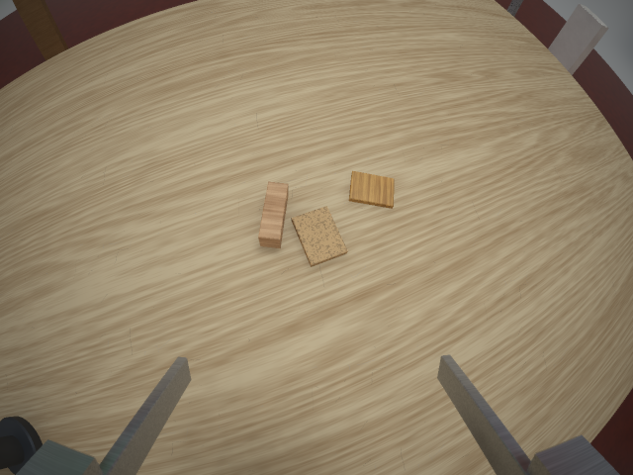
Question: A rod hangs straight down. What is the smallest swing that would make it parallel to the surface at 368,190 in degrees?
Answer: 90

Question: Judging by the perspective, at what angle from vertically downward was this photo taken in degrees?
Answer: 22

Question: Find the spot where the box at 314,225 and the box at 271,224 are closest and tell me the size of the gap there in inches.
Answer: 0.3

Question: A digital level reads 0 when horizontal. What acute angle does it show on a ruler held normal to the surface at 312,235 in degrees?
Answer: 90

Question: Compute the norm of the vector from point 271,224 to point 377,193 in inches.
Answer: 5.5

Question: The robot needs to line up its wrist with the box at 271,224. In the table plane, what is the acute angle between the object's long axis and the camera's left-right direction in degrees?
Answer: 85

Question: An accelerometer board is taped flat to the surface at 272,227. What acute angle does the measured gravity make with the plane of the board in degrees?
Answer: 90

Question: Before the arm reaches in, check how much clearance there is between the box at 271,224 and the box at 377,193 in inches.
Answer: 3.0

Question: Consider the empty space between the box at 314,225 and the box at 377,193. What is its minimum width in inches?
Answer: 1.2

